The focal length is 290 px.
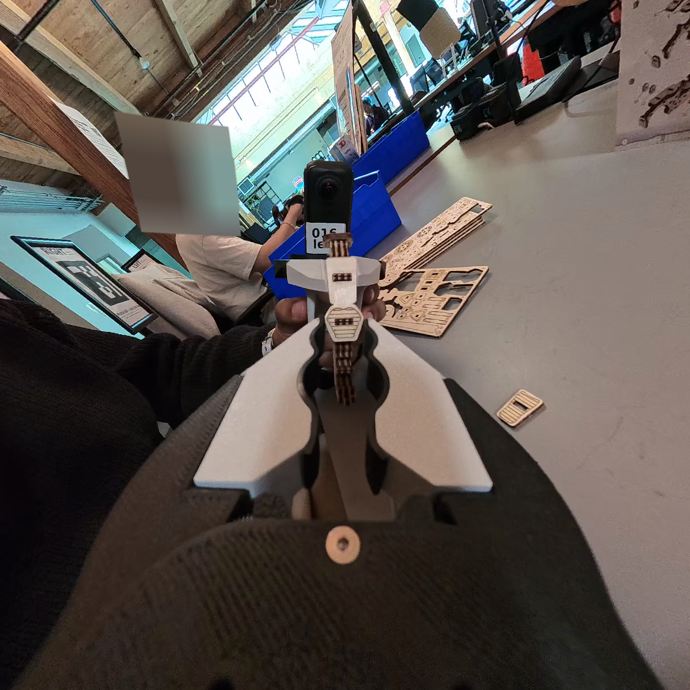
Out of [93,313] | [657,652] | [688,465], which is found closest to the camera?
[657,652]

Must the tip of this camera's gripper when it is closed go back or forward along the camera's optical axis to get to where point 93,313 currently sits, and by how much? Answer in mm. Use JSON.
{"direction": "forward", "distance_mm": 3157}

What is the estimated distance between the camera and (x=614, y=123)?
0.324m

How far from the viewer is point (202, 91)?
4815 mm

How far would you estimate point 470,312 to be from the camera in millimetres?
261

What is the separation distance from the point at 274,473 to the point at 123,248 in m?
5.976

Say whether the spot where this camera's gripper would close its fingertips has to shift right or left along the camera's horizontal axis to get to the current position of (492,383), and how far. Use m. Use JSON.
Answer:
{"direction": "right", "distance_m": 0.100}

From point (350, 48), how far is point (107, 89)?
176.85 inches

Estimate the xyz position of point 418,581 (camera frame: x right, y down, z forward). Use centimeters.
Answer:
(1.2, 3.7, 4.6)

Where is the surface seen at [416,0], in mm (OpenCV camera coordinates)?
(488, -2342, 1970)

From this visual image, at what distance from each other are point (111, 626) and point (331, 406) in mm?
259

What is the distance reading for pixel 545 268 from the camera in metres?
0.238

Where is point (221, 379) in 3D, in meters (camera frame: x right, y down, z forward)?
(-0.150, 0.042, 0.353)

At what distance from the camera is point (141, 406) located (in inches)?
11.78

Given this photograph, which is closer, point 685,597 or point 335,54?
point 685,597

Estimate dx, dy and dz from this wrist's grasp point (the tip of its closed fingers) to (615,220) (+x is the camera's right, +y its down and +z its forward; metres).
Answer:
(0.212, -0.083, 0.074)

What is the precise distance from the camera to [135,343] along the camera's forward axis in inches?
13.96

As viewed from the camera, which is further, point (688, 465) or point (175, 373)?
point (175, 373)

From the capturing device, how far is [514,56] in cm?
55.0

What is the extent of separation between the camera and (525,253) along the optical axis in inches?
10.57

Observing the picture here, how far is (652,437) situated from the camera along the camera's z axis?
12.7cm

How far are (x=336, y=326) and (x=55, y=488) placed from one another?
242 mm

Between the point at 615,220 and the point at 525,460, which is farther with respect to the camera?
the point at 615,220

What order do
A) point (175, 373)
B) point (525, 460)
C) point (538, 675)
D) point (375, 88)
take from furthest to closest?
point (375, 88)
point (175, 373)
point (525, 460)
point (538, 675)

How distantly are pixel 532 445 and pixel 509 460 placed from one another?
0.361 ft

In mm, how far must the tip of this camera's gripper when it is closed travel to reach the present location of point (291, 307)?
82

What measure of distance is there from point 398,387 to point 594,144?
419 millimetres
